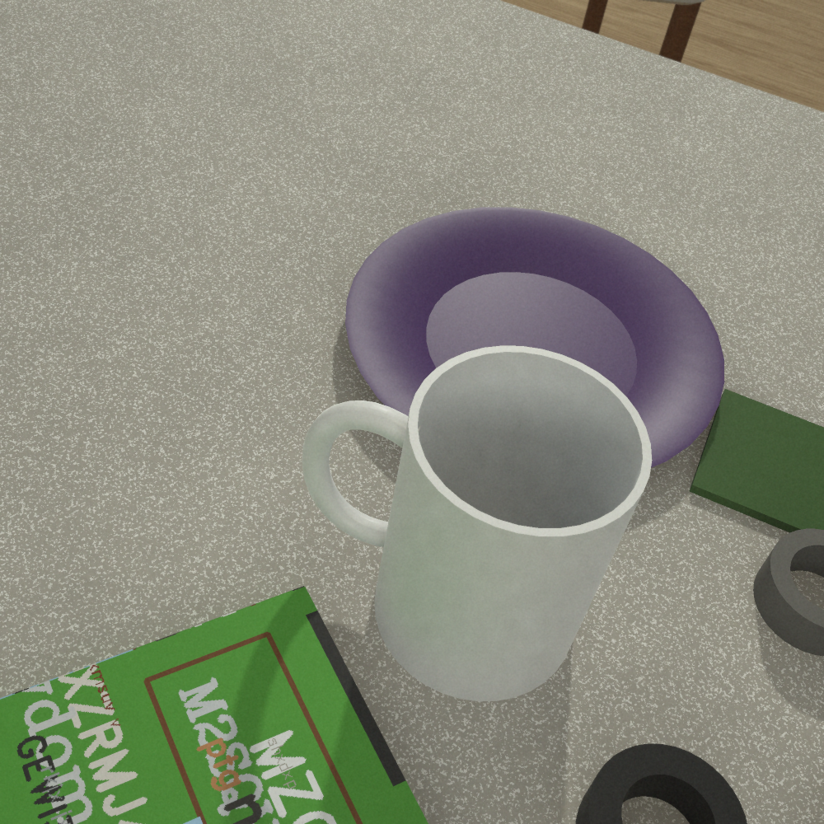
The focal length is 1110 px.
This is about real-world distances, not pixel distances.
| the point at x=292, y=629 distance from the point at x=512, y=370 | 0.124 metres |
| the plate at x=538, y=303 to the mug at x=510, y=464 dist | 0.147 metres |
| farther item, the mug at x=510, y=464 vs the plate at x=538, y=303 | the plate |
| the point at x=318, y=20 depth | 0.703 metres |
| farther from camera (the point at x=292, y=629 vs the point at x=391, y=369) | the point at x=391, y=369 |
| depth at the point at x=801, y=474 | 0.495 metres |
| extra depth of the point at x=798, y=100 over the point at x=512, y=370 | 1.609 metres |
